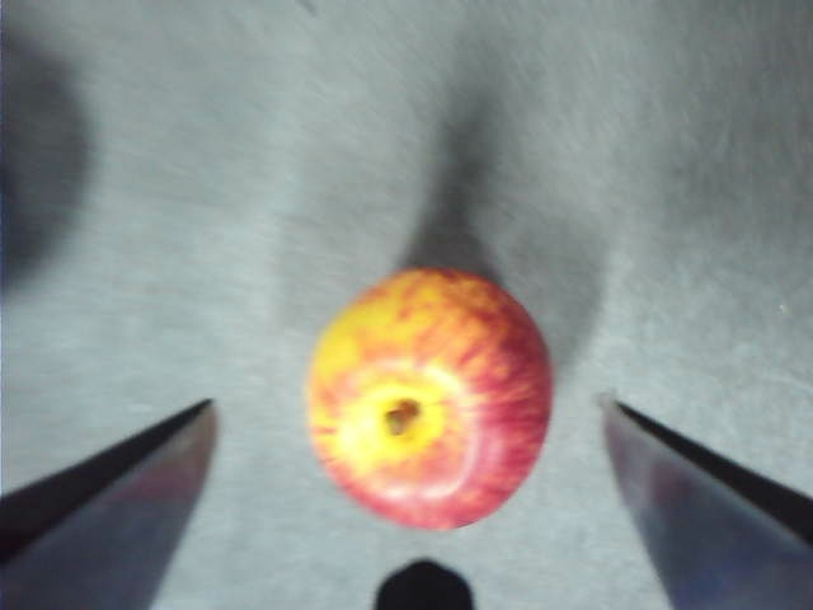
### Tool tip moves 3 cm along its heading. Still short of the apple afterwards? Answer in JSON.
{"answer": false}

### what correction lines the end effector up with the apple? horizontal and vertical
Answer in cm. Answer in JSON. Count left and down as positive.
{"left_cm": -0.4, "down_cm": -0.2}

